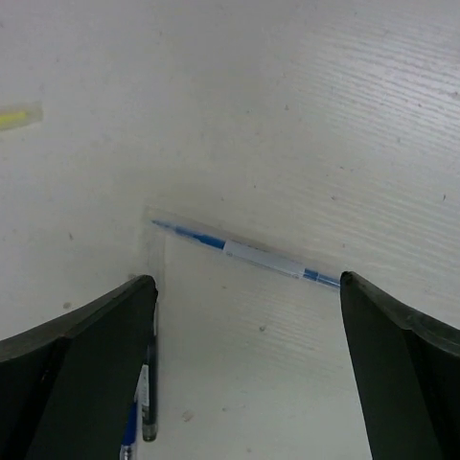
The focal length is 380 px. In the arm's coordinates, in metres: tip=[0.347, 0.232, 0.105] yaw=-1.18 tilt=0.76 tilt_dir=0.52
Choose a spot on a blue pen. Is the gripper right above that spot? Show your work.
Blue pen: at (276, 263)
Spot straight below the gripper: (267, 249)
Offset right in the image: about 0.005 m
Offset up in the image: about -0.008 m
Image right, in the arm's axes = (cos(yaw), sin(yaw)) = (cos(-1.18), sin(-1.18)) = (0.381, -0.925)
Image up, in the arm's axes = (-sin(yaw), cos(yaw)) = (0.925, 0.381)
Move = offset right * image right + offset up * image up = 0.005 * (0.381, -0.925) + (-0.008) * (0.925, 0.381) = (-0.005, -0.008) m
Goal = tip + move = (0.347, 0.232) + (-0.005, -0.008) = (0.342, 0.224) m
Length of the move = sqrt((-0.005)^2 + (-0.008)^2) = 0.009 m
Lined up (within 0.02 m)? 0.009 < 0.02, so yes
